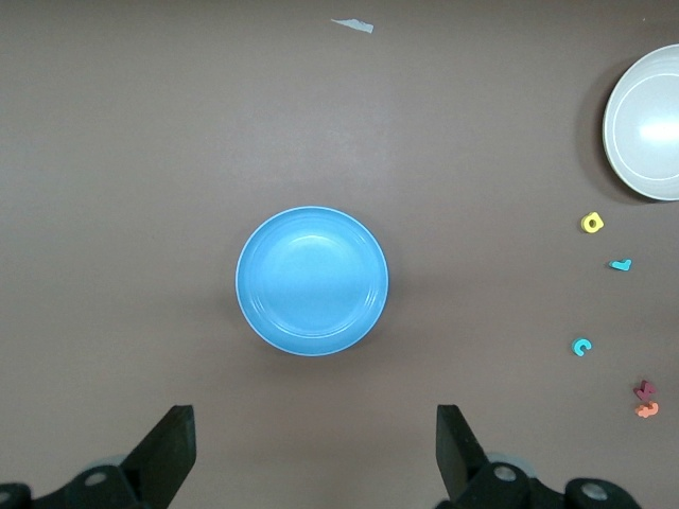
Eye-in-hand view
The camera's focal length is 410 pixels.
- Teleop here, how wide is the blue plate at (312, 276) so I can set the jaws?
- 197 mm
